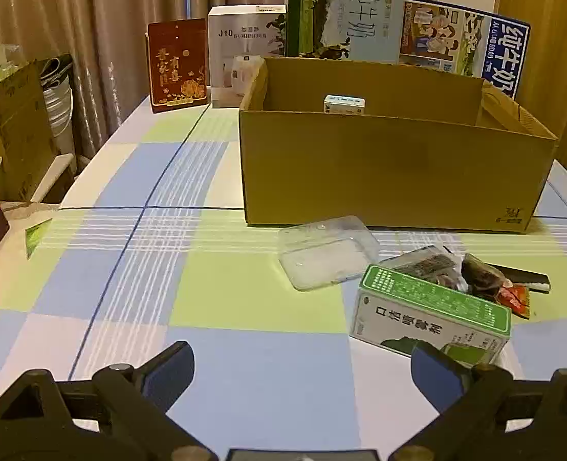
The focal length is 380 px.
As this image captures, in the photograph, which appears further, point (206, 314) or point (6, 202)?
point (6, 202)

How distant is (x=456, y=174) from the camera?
0.359 m

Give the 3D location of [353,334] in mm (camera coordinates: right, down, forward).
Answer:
(56, 83, 293)

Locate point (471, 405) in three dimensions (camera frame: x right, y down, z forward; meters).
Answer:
(0.042, 0.039, 0.071)

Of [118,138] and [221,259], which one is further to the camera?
[118,138]

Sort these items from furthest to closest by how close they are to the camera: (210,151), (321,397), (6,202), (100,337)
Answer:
(6,202)
(210,151)
(100,337)
(321,397)

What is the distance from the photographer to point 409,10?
603 millimetres

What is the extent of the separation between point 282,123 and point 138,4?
1.451 metres

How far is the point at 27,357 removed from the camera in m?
0.262

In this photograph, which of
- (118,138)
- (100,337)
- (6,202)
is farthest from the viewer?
(6,202)

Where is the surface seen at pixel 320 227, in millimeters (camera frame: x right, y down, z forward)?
(36, -3, 371)

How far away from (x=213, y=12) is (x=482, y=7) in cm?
62.1

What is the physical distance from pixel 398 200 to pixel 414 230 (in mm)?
50

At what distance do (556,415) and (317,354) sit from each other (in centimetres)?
23.2

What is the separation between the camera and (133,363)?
0.269 meters

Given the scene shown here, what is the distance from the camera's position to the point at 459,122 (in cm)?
53.0

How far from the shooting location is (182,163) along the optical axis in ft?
1.716

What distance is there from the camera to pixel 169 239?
0.393 m

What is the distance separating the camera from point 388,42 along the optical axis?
0.612 meters

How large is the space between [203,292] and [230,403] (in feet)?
0.378

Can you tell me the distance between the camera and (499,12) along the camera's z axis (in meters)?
0.652

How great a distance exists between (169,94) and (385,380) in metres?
0.614
